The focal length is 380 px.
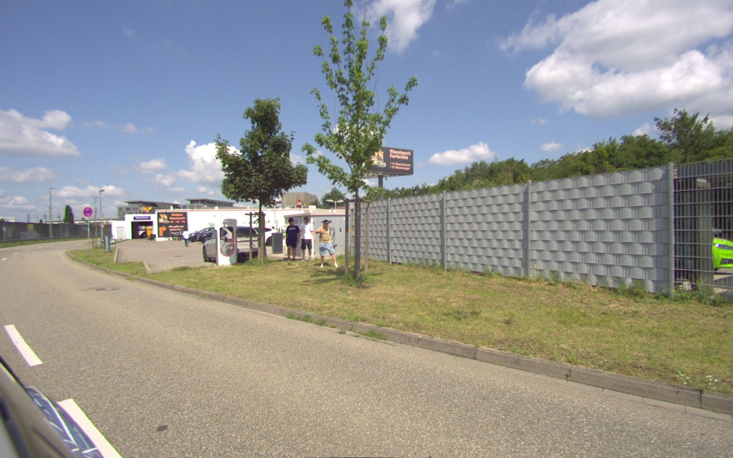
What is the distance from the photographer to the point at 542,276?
26.0 feet

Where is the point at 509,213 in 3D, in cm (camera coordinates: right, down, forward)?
(336, -30, 860)

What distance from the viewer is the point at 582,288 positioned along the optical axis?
7106 millimetres

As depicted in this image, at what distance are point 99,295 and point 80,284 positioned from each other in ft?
10.3

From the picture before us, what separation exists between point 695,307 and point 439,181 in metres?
70.3

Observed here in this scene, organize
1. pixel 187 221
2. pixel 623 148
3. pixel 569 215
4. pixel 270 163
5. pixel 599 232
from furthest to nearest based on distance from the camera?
pixel 623 148 → pixel 187 221 → pixel 270 163 → pixel 569 215 → pixel 599 232

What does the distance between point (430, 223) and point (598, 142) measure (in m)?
65.9

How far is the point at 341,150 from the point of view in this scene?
8.93 m

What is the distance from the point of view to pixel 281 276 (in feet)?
36.7

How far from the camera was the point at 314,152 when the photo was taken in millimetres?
7556

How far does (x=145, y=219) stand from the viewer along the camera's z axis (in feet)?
234

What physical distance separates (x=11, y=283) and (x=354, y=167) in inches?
490

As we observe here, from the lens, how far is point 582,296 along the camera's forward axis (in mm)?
6493

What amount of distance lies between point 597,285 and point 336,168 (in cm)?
550

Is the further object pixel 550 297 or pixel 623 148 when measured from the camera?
pixel 623 148

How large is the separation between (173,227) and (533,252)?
5744 centimetres

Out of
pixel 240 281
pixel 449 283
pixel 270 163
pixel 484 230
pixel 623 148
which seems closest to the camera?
pixel 449 283

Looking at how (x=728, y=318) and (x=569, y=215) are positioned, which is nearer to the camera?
(x=728, y=318)

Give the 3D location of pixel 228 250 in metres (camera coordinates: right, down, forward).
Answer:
(-5.28, 0.89, 15.26)

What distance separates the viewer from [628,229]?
258 inches

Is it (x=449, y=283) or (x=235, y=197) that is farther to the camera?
(x=235, y=197)

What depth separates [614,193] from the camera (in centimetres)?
673

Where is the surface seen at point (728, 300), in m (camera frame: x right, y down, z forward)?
(5.27, 1.02, 5.46)
